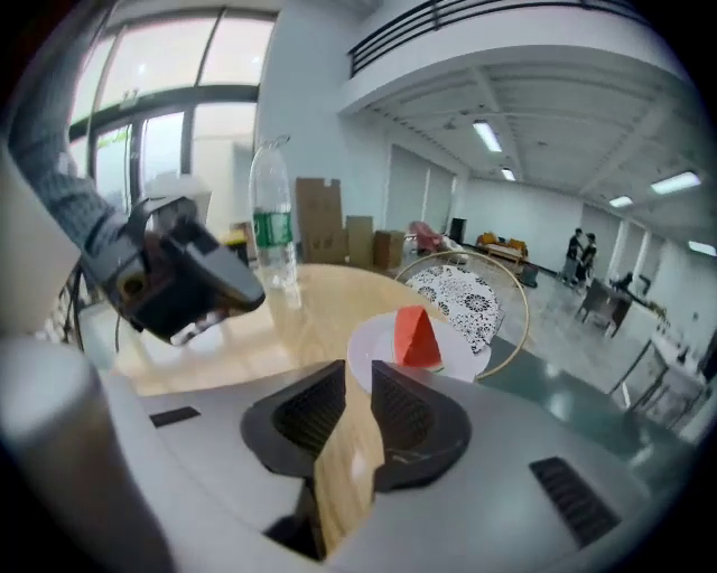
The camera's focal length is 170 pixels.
Q1. Does the camera see the spot at pixel 393,195 from a shorter distance than the spot at pixel 347,349?
A1. nope

Q2. At what distance from the camera does the spot at pixel 444,167 appear in feet? Roughly is fine.
A2. 13 feet

Q3. How far is the spot at pixel 355,240 from me, looking through this camera in feet? Roughly is fine.
A3. 10 feet

